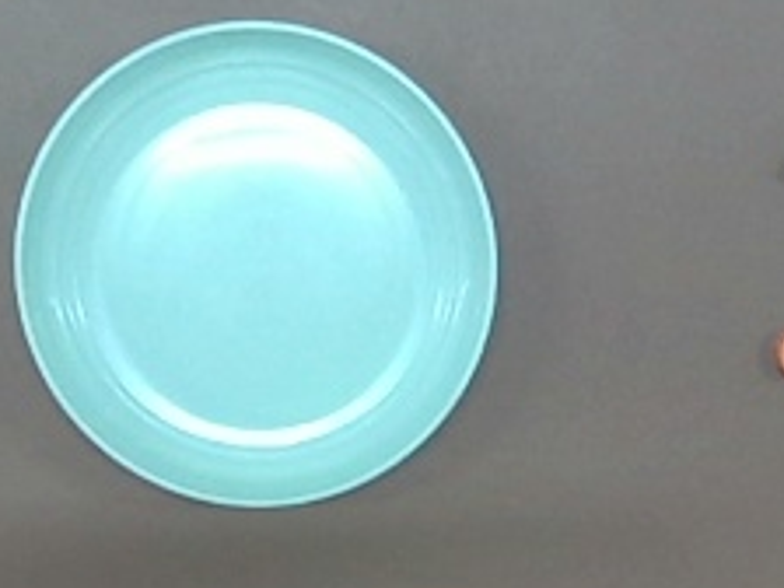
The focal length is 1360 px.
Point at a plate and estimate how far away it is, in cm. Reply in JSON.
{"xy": [253, 229], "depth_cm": 57.5}
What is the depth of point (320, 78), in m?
0.56
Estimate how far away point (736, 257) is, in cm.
59.6
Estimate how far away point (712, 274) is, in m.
0.60
